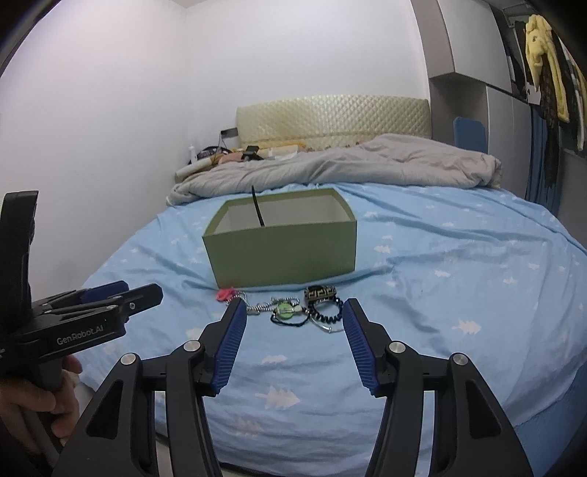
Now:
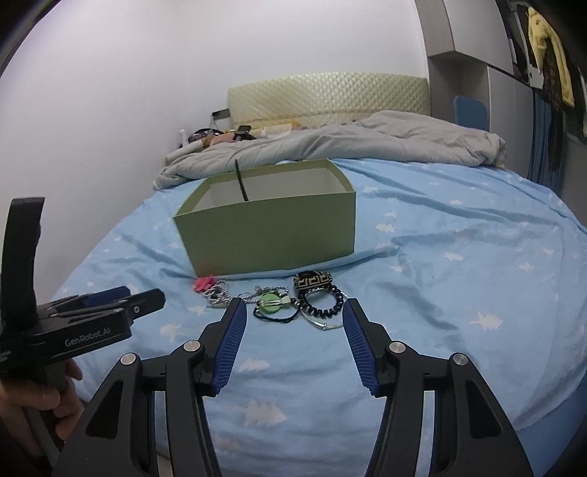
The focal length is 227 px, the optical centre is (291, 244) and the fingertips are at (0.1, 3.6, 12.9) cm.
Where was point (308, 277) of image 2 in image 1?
[317, 290]
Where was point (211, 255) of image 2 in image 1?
[232, 271]
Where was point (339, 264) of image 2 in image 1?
[342, 279]
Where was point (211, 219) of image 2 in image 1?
[232, 241]
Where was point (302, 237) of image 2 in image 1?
[311, 257]
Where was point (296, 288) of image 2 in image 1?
[307, 299]
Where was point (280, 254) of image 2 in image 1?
[292, 271]
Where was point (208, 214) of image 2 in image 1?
[230, 236]
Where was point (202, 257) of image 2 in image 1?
[224, 272]
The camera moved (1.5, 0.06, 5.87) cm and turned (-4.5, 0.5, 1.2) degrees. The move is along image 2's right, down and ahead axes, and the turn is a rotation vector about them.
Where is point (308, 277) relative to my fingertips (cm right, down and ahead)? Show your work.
In image 1: (317, 290)
Lens distortion: small
Without the rotation = (317, 290) rotated by (4.5, -0.5, -1.2) degrees = (315, 271)
Parallax in x = 315 - 308 = 7 px, too small to triangulate
Depth ≈ 28.7 cm
Right of the camera = (x - centre x) · depth / focal length = (308 - 291) · 28.7 / 227 = 2.1 cm
Down from the camera = (y - centre y) · depth / focal length = (277 - 244) · 28.7 / 227 = 4.2 cm
Offset = (right, down, depth) - fingertips = (2.1, 4.2, 28.7) - (0.1, 3.6, 12.9) = (2.0, 0.6, 15.8) cm
Between the fingers? no
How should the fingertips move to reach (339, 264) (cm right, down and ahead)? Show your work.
In image 1: (342, 279)
Lens distortion: small
Without the rotation = (342, 279) rotated by (4.5, -0.5, -1.2) degrees = (340, 260)
Parallax in y = 260 - 264 = -4 px, too small to triangulate
Depth ≈ 30.8 cm
Right of the camera = (x - centre x) · depth / focal length = (339 - 291) · 30.8 / 227 = 6.5 cm
Down from the camera = (y - centre y) · depth / focal length = (264 - 244) · 30.8 / 227 = 2.7 cm
Offset = (right, down, depth) - fingertips = (6.5, 2.7, 30.8) - (0.1, 3.6, 12.9) = (6.4, -0.9, 17.9) cm
Between the fingers? no
